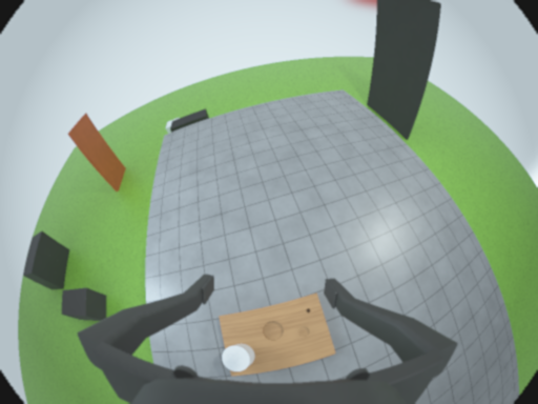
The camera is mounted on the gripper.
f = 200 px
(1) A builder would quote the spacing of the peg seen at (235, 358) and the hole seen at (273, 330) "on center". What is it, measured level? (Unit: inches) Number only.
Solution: 2.5
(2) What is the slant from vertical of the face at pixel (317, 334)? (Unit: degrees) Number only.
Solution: 90
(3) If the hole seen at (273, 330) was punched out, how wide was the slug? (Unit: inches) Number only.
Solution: 1.2
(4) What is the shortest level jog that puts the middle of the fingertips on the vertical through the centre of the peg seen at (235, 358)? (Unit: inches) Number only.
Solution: 4.0
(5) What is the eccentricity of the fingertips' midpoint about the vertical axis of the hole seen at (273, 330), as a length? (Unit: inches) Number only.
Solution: 1.6
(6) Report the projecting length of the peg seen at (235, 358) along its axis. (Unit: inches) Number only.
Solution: 1.4
